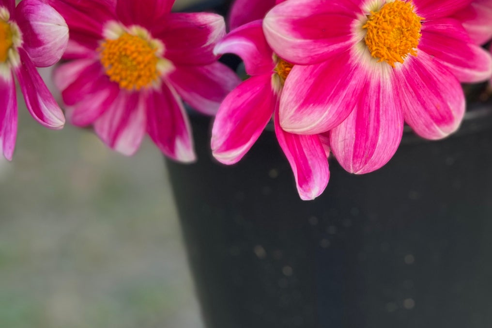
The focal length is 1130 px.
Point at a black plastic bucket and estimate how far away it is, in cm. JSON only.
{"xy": [366, 291], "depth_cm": 62.5}
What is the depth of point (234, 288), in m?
0.647
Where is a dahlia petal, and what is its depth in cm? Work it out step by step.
Pixel: (370, 124)
Edges: (352, 172), (391, 68)
Apparent size = √((391 - 352)² + (172 - 68)²) = 111 px
Real size ≈ 5.0 cm
Distance = focal length × real size / apparent size = 1130 × 5.0 / 111 = 50.9 cm
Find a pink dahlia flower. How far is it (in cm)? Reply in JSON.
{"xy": [379, 32], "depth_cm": 51.3}
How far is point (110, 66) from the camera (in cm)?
54.6
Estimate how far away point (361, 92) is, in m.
0.516
